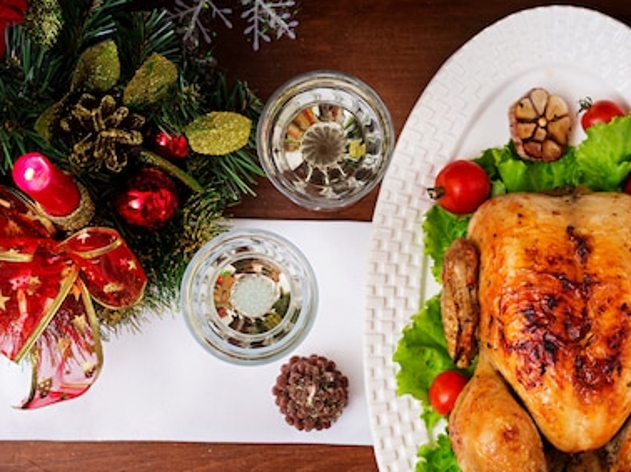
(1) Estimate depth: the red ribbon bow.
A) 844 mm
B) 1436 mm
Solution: A
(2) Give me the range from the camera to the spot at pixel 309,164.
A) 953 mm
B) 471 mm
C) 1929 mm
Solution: A
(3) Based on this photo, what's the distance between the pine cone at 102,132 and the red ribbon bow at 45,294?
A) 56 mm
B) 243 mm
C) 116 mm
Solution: C
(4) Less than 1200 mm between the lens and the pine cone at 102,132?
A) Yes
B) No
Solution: A
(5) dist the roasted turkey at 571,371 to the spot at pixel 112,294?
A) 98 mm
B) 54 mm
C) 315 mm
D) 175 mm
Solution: C
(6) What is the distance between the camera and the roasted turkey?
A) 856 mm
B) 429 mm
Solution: A
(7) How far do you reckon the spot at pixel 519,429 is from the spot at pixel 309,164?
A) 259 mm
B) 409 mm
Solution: A
